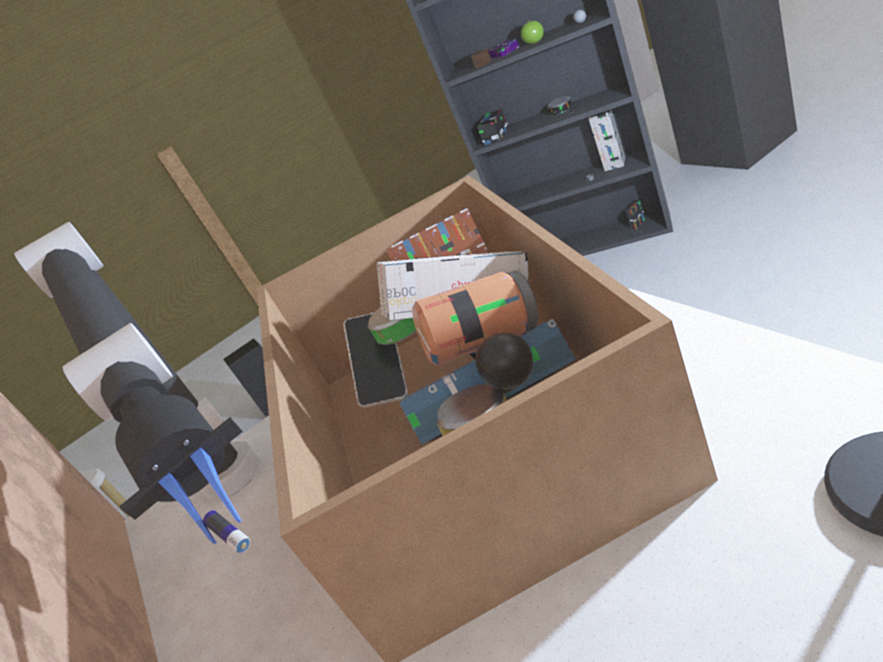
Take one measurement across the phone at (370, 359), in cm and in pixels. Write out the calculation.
Physical size ≈ 7.2 cm
Edges: (351, 364), (398, 354)
Size in the image = √((398 − 351)² + (364 − 354)²) = 48 px
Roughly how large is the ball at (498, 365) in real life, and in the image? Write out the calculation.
Physical size ≈ 6.4 cm
Edges: (484, 380), (524, 340)
Size in the image = √((524 − 484)² + (380 − 340)²) = 57 px
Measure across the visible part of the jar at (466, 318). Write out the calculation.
Physical size ≈ 14.7 cm
Edges: (418, 335), (534, 296)
Size in the image = √((534 − 418)² + (335 − 296)²) = 122 px
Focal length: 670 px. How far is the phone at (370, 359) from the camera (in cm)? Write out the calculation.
Distance = focal length × physical size ÷ size in the image = 670 × 7.2 ÷ 48 = 100.5 cm
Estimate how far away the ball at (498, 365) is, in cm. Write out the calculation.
Distance = focal length × physical size ÷ size in the image = 670 × 6.4 ÷ 57 = 75.2 cm
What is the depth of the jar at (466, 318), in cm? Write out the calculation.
Distance = focal length × physical size ÷ size in the image = 670 × 14.7 ÷ 122 = 80.7 cm
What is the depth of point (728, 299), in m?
2.10
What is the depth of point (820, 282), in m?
1.99
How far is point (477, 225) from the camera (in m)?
1.16
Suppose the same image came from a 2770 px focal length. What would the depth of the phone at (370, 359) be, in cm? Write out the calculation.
Distance = focal length × physical size ÷ size in the image = 2770 × 7.2 ÷ 48 = 415.5 cm
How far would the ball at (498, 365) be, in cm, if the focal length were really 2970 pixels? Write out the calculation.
Distance = focal length × physical size ÷ size in the image = 2970 × 6.4 ÷ 57 = 333.5 cm
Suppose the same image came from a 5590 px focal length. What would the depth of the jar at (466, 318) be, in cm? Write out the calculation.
Distance = focal length × physical size ÷ size in the image = 5590 × 14.7 ÷ 122 = 673.5 cm
